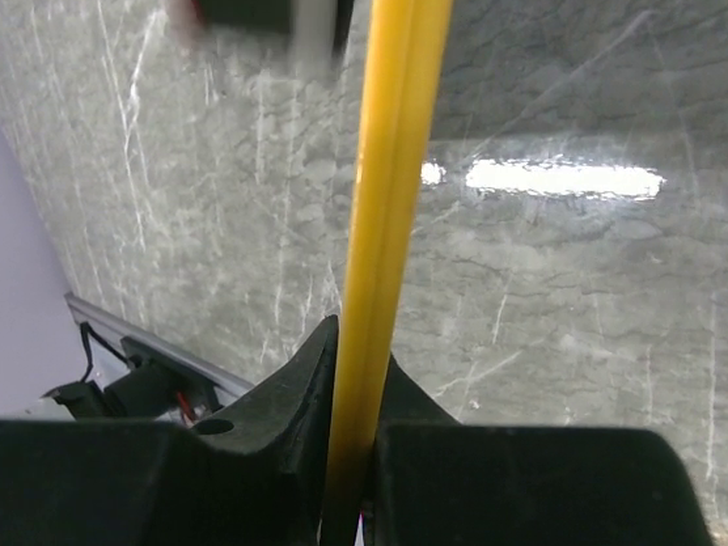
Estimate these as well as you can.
Query: What's the distance from my viewpoint to the spot at pixel (153,59) (cm)?
Result: 36.3
Query: Which has the lower depth value, the spot at pixel (398,136) or the spot at pixel (711,0)?
Result: spot at pixel (398,136)
Query: At what distance from the camera does the spot at pixel (102,271) appear (cm)?
Result: 62.7
